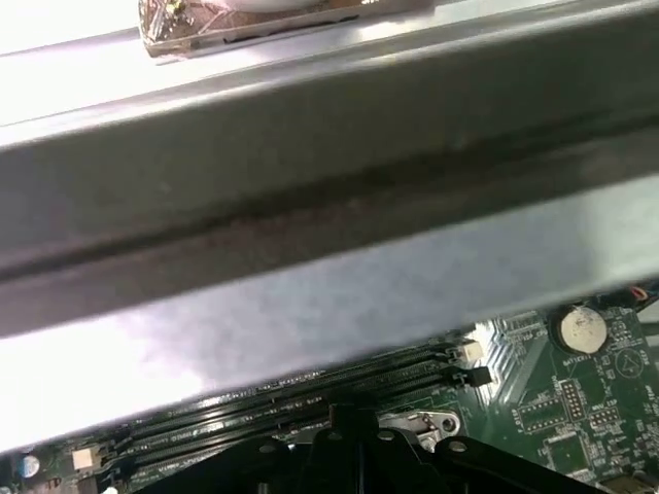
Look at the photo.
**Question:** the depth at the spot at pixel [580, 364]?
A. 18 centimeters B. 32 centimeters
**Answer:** A

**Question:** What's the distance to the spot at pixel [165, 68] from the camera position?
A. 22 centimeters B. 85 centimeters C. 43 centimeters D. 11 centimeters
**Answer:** A

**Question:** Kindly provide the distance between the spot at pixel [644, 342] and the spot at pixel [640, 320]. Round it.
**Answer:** 2 centimeters

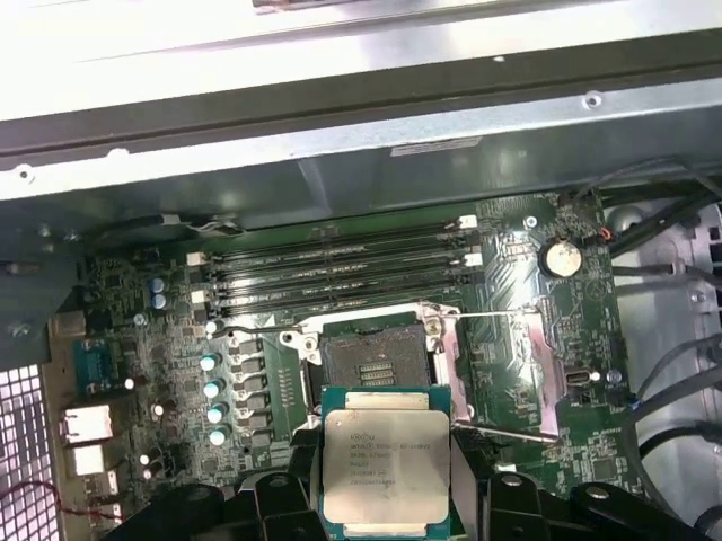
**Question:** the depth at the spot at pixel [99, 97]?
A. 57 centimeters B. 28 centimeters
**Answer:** B

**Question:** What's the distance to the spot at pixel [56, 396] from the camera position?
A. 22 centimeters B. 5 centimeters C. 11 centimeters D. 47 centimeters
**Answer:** A

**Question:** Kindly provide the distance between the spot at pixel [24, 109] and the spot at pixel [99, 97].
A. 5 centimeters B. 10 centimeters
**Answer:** A

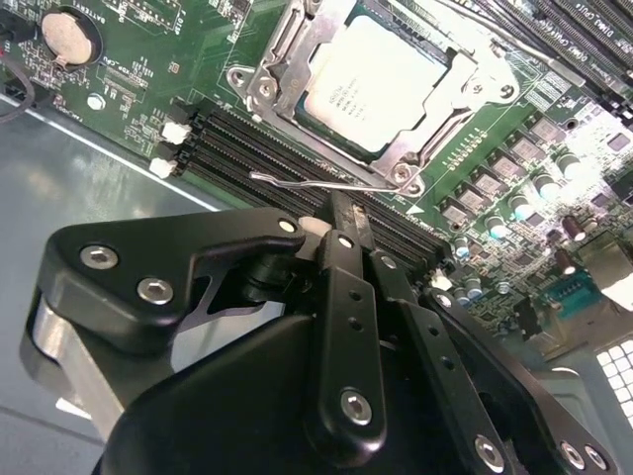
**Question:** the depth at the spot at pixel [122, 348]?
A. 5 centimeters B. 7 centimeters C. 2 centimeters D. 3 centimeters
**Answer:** B

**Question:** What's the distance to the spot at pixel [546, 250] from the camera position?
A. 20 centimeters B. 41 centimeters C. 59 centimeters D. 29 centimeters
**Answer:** A

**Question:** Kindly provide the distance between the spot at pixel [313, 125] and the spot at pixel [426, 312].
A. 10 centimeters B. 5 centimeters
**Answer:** A

